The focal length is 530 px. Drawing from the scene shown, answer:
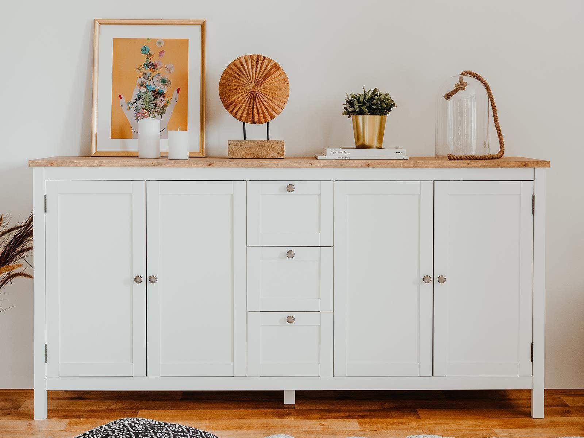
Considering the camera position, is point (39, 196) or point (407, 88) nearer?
point (39, 196)

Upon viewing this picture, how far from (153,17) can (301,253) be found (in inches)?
47.5

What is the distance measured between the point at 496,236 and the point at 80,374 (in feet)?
5.37

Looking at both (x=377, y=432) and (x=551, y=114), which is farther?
(x=551, y=114)

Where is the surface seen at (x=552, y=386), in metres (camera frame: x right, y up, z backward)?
(1.15, -0.74, -2.35)

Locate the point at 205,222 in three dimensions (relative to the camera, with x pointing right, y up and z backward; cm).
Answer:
(-32, -1, -195)

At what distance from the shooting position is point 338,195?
1943 millimetres

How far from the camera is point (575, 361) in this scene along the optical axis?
2354 mm

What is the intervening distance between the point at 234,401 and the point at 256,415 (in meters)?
0.16

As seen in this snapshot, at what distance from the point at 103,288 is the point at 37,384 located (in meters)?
0.44

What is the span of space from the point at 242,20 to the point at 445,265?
132 cm

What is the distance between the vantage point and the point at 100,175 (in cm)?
193

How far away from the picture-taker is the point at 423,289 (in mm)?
1976

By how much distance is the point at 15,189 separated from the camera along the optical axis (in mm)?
2299

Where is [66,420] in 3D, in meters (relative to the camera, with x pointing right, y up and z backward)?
(-0.85, -0.76, -2.00)

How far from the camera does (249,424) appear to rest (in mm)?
1962

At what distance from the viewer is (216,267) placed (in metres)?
1.97

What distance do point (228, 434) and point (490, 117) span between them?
1.68m

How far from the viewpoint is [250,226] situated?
76.8 inches

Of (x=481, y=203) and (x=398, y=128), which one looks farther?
(x=398, y=128)

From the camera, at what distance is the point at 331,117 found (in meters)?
2.30
